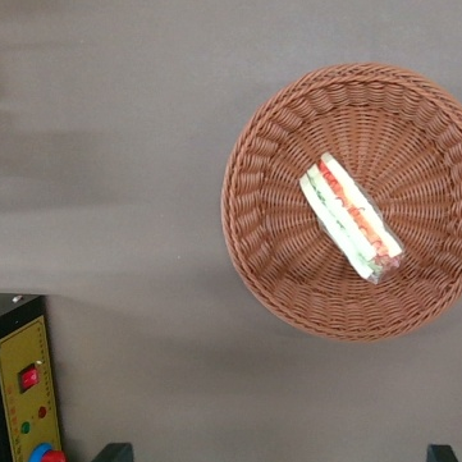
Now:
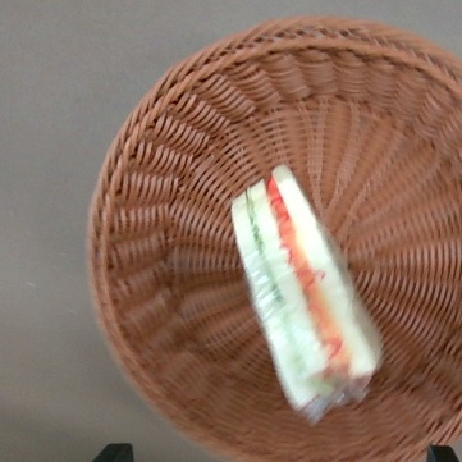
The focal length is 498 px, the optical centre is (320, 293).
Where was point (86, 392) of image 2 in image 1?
[224, 319]
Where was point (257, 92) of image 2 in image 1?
[303, 113]
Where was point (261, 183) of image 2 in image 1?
[315, 166]
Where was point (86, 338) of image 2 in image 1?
[219, 284]
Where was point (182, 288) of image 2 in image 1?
[274, 240]
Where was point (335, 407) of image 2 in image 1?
[382, 297]
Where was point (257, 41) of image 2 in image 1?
[303, 85]
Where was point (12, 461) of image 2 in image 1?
[183, 373]
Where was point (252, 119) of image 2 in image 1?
[301, 128]
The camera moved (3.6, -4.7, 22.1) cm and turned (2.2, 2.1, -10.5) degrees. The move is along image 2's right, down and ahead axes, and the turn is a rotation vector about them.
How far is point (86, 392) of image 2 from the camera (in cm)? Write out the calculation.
In image 1: (224, 319)
Lens distortion: small
With the camera's turn undone = (224, 319) rotated by (-2.2, -2.1, 10.5) degrees = (200, 319)
Parallax in x = 200 - 86 = 114 px
Pixels from centre = 200 - 320 = -120 px
Depth = (focal length * move right - pixels from centre * move ahead) / parallax = (498 * 3.6 - (-120) * 22.1) / 114 = (1792.8 - (-2652)) / 114 = 4444.8 / 114 = 39.0 cm
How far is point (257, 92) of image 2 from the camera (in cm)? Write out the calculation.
In image 1: (303, 113)
Lens distortion: small
With the camera's turn undone = (303, 113) rotated by (-2.2, -2.1, 10.5) degrees = (316, 132)
Parallax in x = 316 - 257 = 59 px
Pixels from centre = 316 - 320 = -4 px
Depth = (focal length * move right - pixels from centre * move ahead) / parallax = (498 * 3.6 - (-4) * 22.1) / 59 = (1792.8 - (-88.4)) / 59 = 1881.2 / 59 = 31.9 cm
